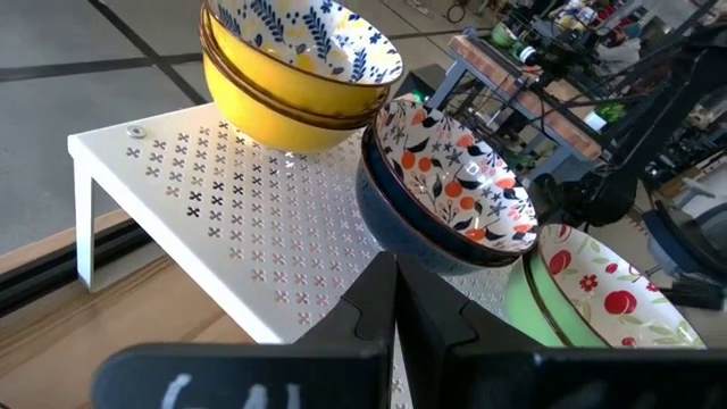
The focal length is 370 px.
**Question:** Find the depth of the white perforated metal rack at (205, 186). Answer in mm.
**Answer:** 207

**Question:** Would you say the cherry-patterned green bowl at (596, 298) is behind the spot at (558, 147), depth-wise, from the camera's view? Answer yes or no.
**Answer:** no

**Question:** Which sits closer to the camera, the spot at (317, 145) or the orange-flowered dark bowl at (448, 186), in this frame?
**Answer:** spot at (317, 145)

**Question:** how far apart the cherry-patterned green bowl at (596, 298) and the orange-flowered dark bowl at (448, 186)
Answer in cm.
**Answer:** 13.4

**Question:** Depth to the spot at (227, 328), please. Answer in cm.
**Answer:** 31.5

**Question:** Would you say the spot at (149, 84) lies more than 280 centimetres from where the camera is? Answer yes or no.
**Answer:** no

